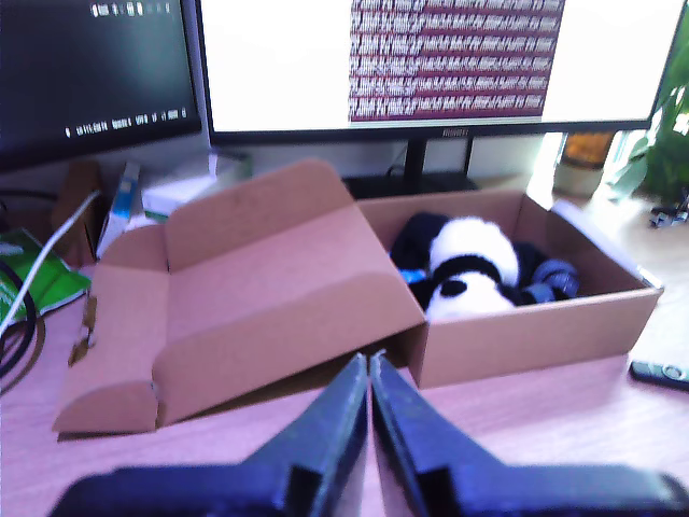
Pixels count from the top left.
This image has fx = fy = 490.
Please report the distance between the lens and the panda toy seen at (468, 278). about 41.8 cm
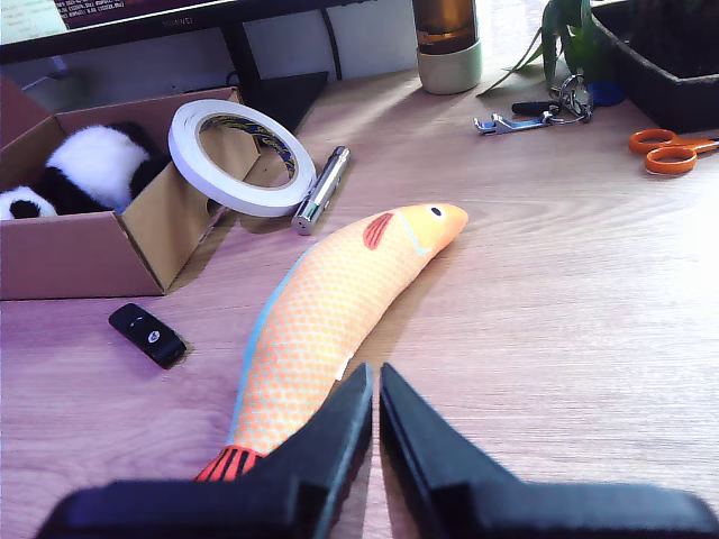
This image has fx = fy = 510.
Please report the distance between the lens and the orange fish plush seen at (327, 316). about 24.5 cm
